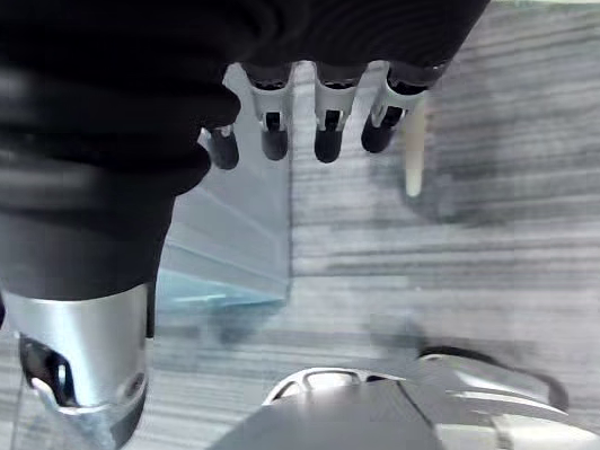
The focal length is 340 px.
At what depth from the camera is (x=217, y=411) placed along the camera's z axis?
0.60 meters

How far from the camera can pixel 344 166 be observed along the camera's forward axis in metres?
0.63

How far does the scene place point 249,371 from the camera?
0.60 meters

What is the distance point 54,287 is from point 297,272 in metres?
0.52

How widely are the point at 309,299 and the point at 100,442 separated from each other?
1.484 feet

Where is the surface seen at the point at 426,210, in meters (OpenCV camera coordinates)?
(0.207, -0.024, 0.560)

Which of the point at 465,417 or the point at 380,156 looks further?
the point at 380,156

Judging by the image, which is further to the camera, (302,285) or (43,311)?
(302,285)

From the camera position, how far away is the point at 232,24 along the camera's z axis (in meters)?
0.06

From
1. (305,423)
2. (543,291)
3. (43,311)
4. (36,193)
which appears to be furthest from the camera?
(543,291)

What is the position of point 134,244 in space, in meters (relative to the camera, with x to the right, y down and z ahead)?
(-0.043, 0.005, 0.087)

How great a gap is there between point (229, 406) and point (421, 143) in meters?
0.57

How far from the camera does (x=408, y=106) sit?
13.3 centimetres

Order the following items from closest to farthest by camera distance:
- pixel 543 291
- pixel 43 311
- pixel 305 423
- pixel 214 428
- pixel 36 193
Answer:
1. pixel 36 193
2. pixel 43 311
3. pixel 305 423
4. pixel 543 291
5. pixel 214 428

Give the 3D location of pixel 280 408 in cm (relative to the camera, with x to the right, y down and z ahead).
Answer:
(-1.0, 9.8, 17.8)

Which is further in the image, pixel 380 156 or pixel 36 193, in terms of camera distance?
pixel 380 156

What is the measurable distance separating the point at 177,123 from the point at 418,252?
0.54 meters

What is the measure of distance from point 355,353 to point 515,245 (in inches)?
11.43

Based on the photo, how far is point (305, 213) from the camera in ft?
2.07

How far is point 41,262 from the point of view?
86 mm

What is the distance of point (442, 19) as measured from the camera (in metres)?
0.07

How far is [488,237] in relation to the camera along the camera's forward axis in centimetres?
52.1

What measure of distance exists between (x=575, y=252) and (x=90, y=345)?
0.58m
